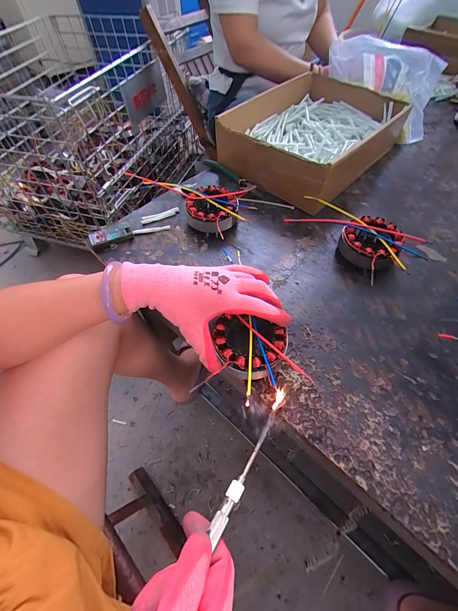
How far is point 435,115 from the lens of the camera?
703mm

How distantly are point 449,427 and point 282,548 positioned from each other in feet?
1.932

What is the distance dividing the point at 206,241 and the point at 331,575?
782 millimetres

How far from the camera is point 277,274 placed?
41.7 centimetres

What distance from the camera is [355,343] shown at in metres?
0.354

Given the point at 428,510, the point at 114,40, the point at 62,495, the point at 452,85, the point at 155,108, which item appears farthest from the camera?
the point at 114,40

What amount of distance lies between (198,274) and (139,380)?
28.06 inches

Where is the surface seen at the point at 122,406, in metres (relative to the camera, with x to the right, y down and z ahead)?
(-0.331, 0.314, 0.862)

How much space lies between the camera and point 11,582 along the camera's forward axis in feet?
0.782

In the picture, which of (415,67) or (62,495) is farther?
(415,67)

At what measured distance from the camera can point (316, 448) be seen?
288mm

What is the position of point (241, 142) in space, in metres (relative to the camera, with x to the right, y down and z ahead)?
(0.023, -0.292, 0.497)

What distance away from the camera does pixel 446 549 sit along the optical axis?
242 mm

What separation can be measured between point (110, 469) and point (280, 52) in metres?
1.246

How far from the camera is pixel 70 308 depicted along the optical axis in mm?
288

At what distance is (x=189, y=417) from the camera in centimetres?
83.6

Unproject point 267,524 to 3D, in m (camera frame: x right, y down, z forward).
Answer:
(0.096, 0.541, 0.689)

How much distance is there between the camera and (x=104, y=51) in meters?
1.352

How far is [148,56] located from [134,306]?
119.8 centimetres

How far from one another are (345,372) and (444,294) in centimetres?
20.1

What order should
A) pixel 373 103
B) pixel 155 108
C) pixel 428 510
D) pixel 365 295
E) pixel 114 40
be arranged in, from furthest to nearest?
1. pixel 114 40
2. pixel 155 108
3. pixel 373 103
4. pixel 365 295
5. pixel 428 510

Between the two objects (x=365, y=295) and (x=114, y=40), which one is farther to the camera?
(x=114, y=40)
